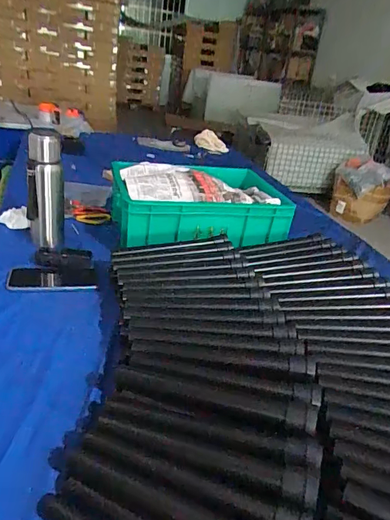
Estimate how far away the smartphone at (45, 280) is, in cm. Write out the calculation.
Edges: (6, 279), (97, 279)
True span across the line of sight ≈ 17.9 cm
Span in pixels = 97 - 6 = 91 px
Focal length ≈ 410 px
Distance from the camera = focal length · true span / span in pixels = 410 · 17.9 / 91 = 80.6 cm
